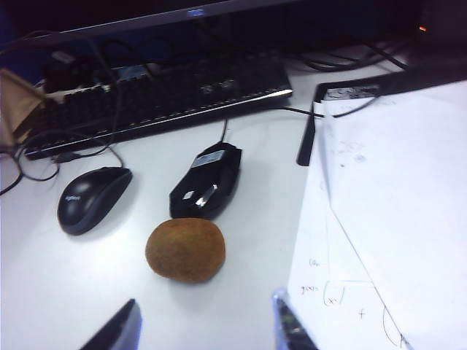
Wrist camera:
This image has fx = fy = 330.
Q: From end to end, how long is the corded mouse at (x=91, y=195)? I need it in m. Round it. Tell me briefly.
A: It's about 0.10 metres long.
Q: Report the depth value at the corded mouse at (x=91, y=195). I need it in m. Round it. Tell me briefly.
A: It's roughly 0.39 metres from the lens.
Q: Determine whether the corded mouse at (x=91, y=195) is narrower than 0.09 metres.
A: yes
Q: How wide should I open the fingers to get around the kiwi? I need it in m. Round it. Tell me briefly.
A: 0.07 metres
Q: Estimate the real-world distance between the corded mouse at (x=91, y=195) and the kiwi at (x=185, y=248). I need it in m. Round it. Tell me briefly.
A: About 0.17 metres apart.
